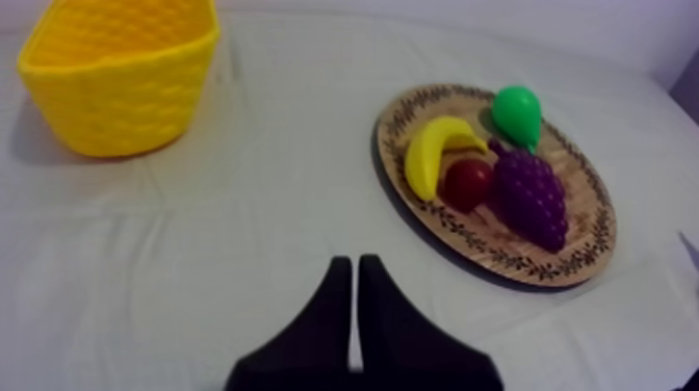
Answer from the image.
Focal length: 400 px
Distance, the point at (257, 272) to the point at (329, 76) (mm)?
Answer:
316 millimetres
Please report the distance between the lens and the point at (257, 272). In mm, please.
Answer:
314 millimetres
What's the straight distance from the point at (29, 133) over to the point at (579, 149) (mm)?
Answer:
742 millimetres
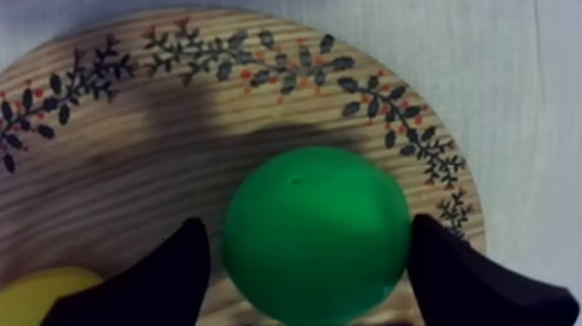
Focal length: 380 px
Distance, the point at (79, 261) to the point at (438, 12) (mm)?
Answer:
218 millimetres
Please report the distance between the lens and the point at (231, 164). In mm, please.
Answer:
161 millimetres
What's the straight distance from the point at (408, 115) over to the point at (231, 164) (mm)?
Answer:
85 millimetres
